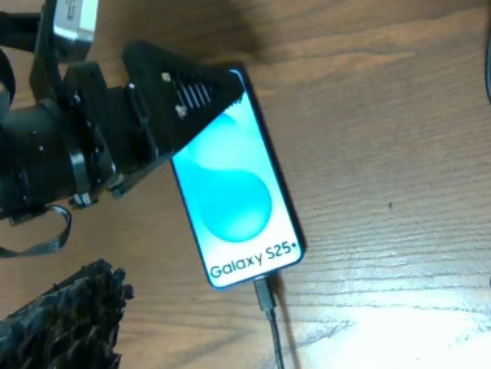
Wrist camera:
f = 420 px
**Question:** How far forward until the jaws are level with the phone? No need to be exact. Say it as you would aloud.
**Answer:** Two hundred seventeen millimetres.

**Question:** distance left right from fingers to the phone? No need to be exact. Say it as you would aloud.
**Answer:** Left: fifty-two millimetres.

